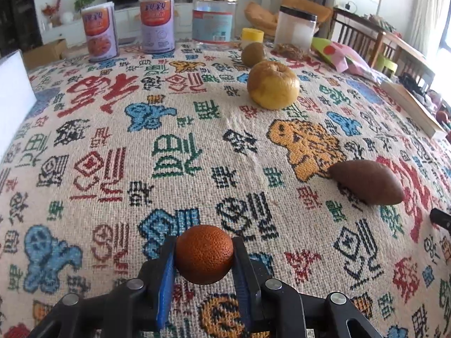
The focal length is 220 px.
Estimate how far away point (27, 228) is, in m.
0.141
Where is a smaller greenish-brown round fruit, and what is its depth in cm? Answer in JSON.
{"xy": [253, 55], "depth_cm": 30.1}
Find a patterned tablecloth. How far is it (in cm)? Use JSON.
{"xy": [98, 151], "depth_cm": 19.6}
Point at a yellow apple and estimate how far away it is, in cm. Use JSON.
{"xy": [273, 85], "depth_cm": 21.0}
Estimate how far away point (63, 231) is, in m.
0.143
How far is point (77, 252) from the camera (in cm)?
13.5
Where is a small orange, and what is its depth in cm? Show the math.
Pixel: (205, 253)
Opposite edges: (175, 254), (233, 254)
Size in the image = 233 - 175 = 58 px
Physical size ≈ 2.8 cm
Distance = focal length · physical size / size in the image = 220 · 2.8 / 58 = 10.6 cm
